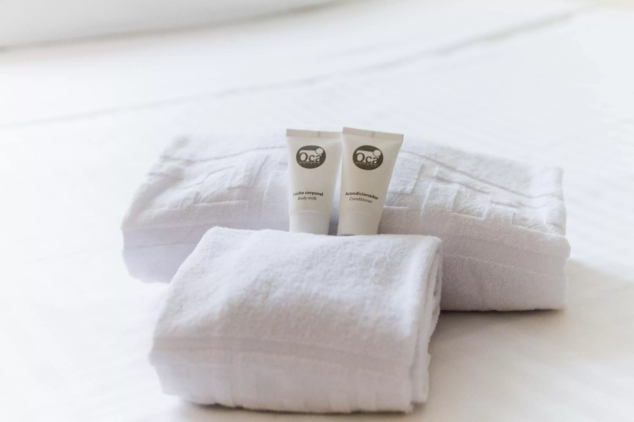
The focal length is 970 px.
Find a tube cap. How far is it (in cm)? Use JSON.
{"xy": [309, 222], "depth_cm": 67.6}
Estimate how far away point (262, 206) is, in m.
0.704
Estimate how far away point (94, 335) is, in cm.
70.5
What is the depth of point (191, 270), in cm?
63.1
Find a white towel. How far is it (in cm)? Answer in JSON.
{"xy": [420, 200], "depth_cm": 68.2}
